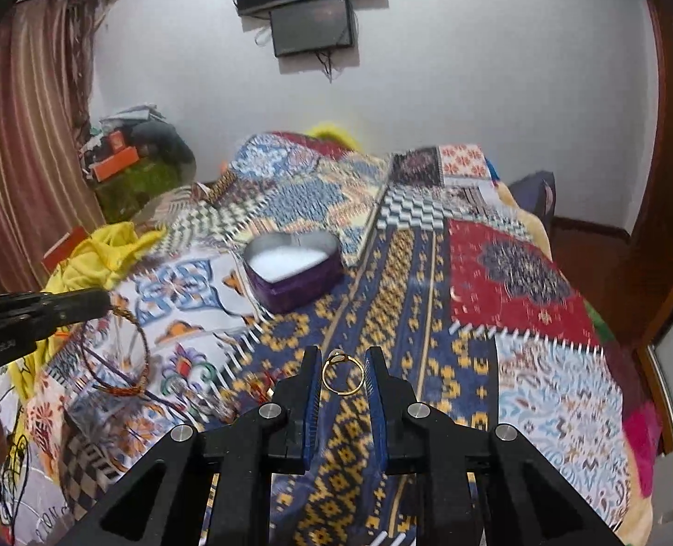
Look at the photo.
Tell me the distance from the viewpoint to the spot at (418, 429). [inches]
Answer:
2.7 in
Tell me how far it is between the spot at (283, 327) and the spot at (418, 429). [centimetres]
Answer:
17.3 cm
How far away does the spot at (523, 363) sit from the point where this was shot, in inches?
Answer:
6.3 in
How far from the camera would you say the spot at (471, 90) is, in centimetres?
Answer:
108.4 cm
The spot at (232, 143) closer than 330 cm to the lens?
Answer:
yep
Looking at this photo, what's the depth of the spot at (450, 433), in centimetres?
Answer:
6.3 cm
